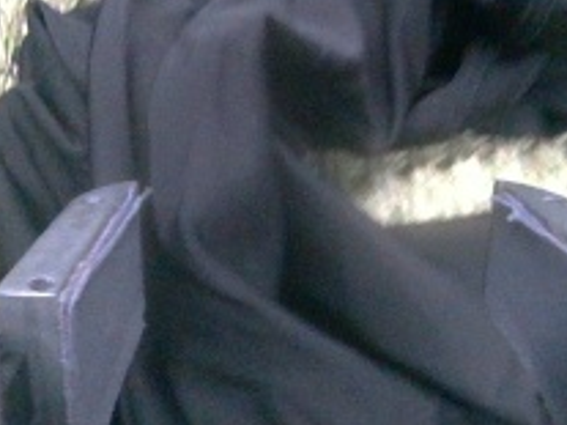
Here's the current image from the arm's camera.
1. So how far away from us is the spot at pixel (368, 42) in this picture in cm?
13.8
2. Find the distance between the spot at pixel (31, 352) and the spot at pixel (113, 119). Report lengths in cm.
5.1
3. From where this photo was taken, how far away is the spot at pixel (113, 119) in cm?
10.5
